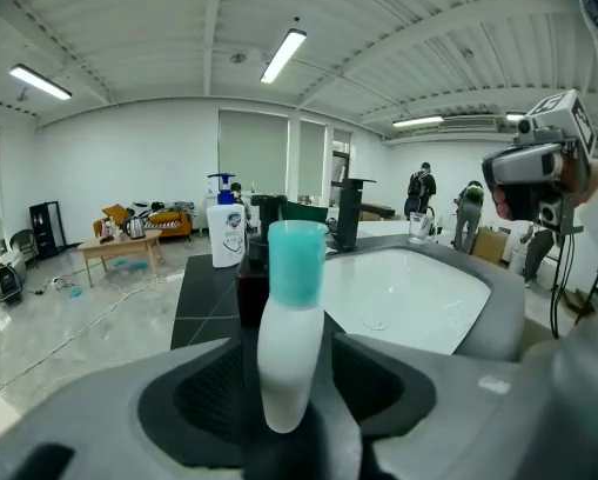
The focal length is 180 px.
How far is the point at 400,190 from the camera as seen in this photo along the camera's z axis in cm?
497.8

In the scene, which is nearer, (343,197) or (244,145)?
(343,197)

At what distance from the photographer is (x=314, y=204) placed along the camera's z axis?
470.9cm

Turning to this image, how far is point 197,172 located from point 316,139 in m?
2.971

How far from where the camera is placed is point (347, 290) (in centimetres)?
29.5

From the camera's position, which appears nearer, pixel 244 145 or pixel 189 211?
pixel 189 211

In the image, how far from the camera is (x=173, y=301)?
1.270 m

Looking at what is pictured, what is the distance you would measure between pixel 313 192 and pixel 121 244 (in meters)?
4.185

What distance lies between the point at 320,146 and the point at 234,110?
2256 millimetres

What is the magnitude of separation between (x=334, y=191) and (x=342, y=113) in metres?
2.073

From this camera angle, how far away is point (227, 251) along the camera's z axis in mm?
308

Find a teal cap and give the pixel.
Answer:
[296, 265]

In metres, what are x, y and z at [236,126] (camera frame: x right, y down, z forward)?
(-1.279, -2.445, 3.324)

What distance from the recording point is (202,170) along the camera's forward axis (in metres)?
3.201

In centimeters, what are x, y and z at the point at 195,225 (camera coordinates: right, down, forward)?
(-215.6, -33.5, 336.1)

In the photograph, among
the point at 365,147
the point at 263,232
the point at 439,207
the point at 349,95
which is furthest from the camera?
the point at 365,147

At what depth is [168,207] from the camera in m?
2.708

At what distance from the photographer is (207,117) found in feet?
9.693
